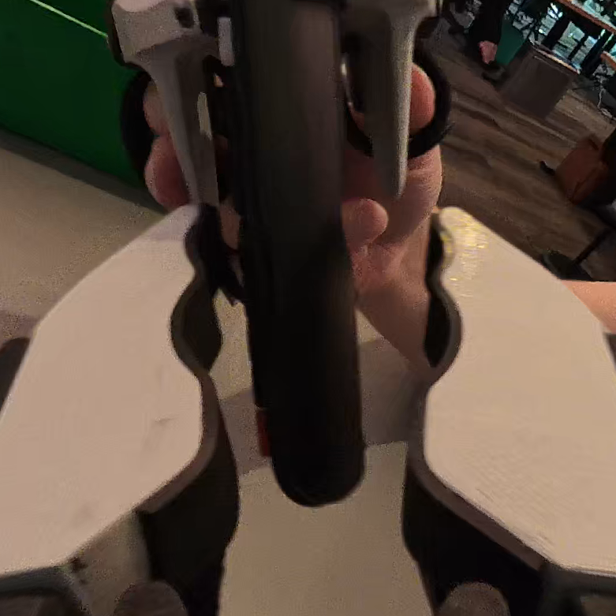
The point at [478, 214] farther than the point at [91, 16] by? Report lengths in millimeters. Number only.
2053
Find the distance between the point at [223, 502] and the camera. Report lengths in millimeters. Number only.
81
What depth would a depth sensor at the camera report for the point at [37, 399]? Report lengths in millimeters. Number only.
83
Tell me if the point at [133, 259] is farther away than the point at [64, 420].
Yes
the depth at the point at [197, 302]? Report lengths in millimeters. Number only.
101
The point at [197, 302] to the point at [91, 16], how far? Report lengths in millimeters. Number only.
563
